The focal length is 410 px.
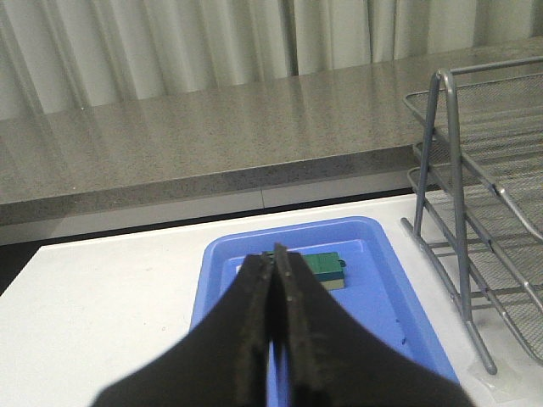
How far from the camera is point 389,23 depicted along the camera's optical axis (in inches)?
46.72

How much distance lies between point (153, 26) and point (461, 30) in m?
0.892

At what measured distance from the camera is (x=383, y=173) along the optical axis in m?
0.717

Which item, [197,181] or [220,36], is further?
[220,36]

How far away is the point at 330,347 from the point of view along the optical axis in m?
0.072

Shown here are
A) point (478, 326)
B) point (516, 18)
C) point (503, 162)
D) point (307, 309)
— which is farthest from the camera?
point (516, 18)

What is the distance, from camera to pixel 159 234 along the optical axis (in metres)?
0.742

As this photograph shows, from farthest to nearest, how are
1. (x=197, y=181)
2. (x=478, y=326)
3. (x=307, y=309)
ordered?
(x=197, y=181), (x=478, y=326), (x=307, y=309)

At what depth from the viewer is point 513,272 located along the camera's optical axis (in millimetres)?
346

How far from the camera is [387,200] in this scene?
0.723m

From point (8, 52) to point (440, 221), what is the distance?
131.8cm

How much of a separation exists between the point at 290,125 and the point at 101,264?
44.8 cm

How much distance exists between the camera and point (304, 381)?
0.066 meters

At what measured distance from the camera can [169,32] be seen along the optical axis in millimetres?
1203

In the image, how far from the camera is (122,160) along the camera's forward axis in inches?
32.61

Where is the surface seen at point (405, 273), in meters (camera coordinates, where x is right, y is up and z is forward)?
(0.178, -0.118, 0.555)

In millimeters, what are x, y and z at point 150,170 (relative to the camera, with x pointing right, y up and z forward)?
(-223, 27, 765)

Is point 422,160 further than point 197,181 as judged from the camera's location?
No

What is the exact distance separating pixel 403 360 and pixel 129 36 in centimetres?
129.4

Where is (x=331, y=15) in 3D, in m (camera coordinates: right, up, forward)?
(0.165, 0.474, 1.172)

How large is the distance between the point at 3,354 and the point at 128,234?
26.8cm

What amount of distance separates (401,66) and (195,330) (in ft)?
3.937
